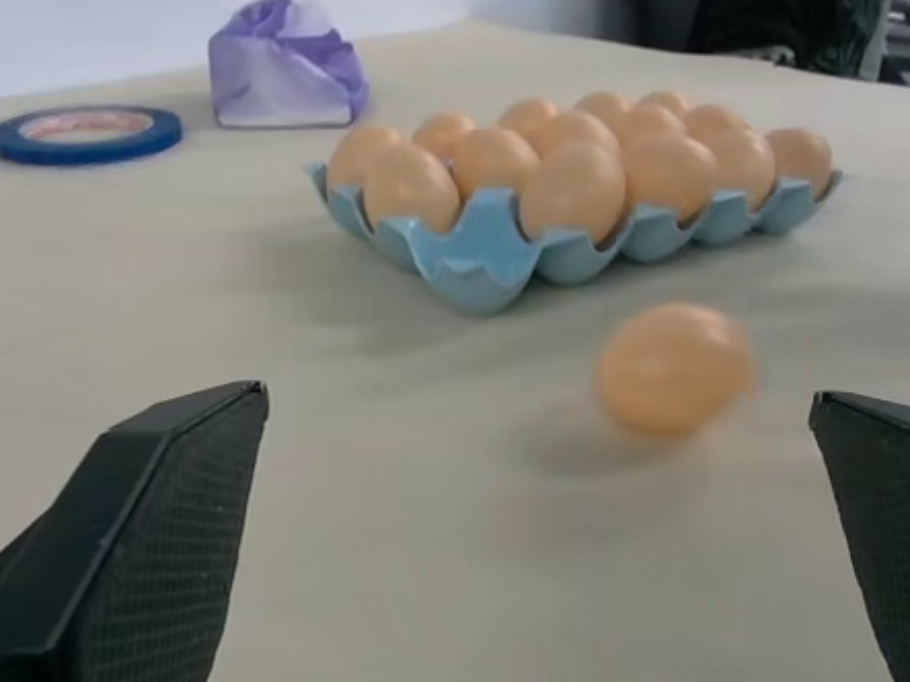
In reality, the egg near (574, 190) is 4.3 centimeters wide.
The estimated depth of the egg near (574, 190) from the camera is 31.7 centimeters.
